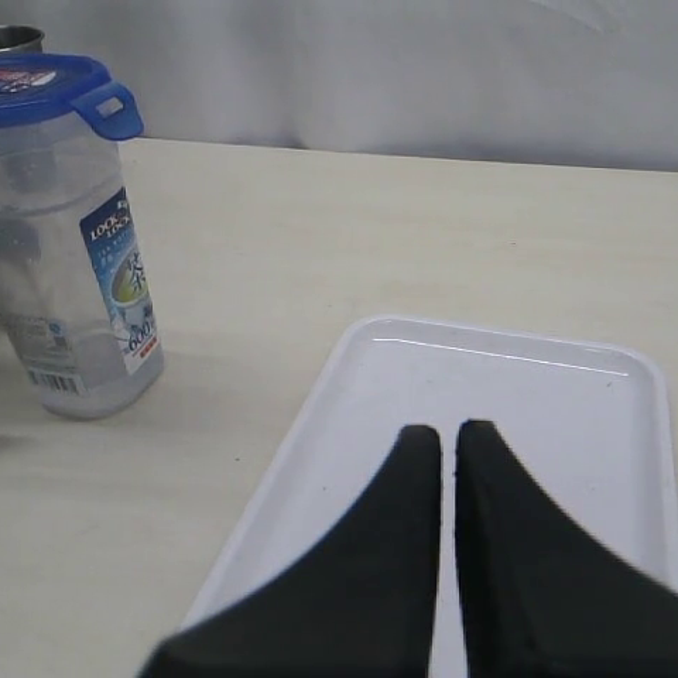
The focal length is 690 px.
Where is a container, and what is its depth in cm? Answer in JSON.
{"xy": [55, 253], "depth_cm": 31.9}
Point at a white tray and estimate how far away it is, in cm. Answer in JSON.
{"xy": [577, 408], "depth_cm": 40.3}
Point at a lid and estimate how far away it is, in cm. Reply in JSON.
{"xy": [21, 88], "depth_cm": 28.6}
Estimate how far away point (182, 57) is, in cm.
69.8
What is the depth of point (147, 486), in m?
0.351
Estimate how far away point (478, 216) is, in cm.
61.0
